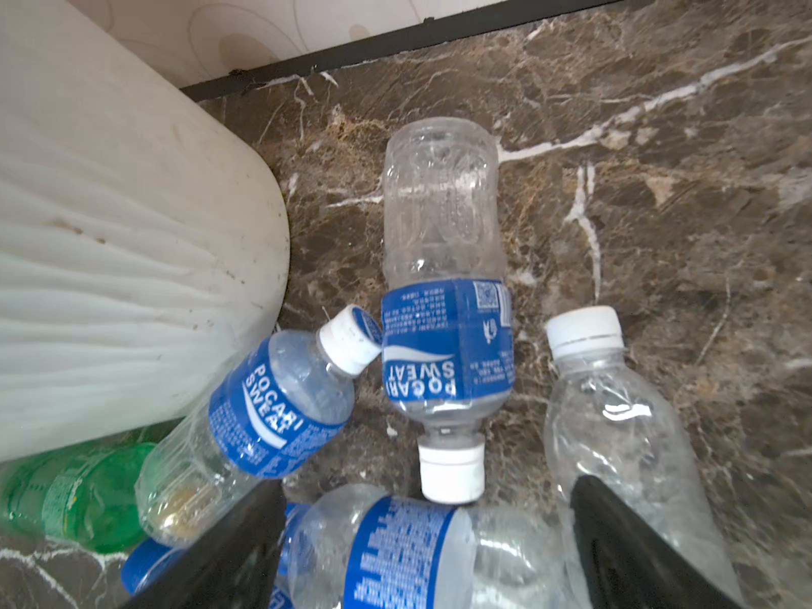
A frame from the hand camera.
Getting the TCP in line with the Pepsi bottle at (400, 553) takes 1.1 centimetres to the left and 6.8 centimetres down.
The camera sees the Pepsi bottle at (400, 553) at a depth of 14.5 centimetres.
